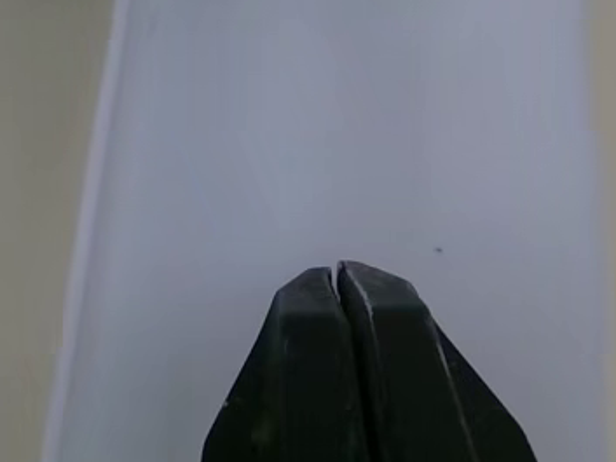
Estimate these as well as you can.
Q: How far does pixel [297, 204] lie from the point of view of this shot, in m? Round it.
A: About 0.11 metres.
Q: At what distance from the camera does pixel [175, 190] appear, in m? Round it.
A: Roughly 0.11 metres.
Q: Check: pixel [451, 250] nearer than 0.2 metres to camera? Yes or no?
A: Yes.
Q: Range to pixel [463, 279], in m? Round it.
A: Approximately 0.11 metres.
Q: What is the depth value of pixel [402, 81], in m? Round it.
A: Depth: 0.12 metres.
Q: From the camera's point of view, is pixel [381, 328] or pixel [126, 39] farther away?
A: The farther one is pixel [126, 39].
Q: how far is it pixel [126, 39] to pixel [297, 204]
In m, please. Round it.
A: Roughly 0.04 metres.
